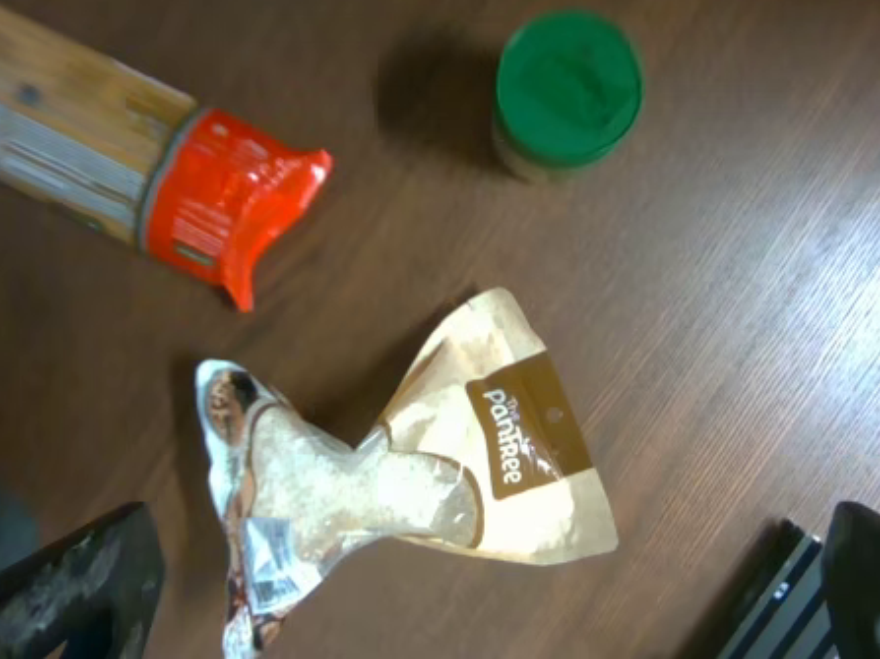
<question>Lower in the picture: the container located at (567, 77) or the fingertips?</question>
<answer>The fingertips</answer>
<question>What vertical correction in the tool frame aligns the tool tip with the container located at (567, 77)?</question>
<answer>Up by 1.8 in</answer>
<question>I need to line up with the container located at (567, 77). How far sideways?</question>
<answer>Right by 1.1 in</answer>
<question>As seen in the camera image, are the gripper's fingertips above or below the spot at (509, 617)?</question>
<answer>Above</answer>
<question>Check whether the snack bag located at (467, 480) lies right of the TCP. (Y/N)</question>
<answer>N</answer>
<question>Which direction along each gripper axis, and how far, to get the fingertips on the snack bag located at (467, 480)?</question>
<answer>Left by 0.7 in / down by 5.7 in / forward by 7.3 in</answer>
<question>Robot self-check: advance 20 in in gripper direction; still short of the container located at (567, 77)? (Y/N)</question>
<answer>N</answer>
